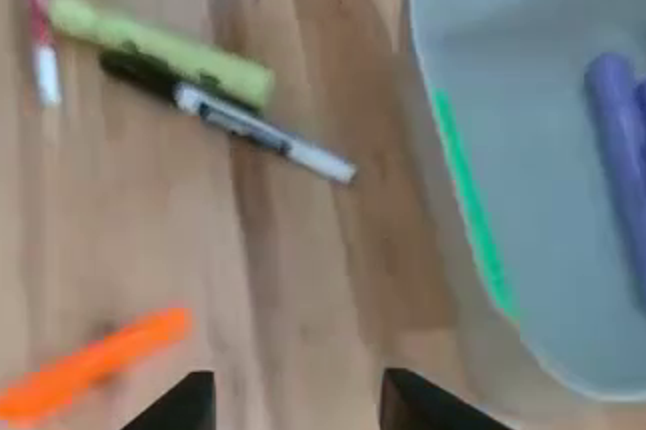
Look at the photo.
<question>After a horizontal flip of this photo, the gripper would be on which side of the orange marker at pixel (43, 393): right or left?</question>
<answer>left</answer>
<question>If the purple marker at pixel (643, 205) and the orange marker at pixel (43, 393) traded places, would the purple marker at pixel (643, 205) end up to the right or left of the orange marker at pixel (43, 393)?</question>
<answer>left</answer>
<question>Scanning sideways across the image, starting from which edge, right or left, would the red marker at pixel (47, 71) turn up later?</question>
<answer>right</answer>
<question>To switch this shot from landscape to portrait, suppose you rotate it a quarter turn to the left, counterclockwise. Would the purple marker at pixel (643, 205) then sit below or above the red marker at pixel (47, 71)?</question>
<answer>above</answer>
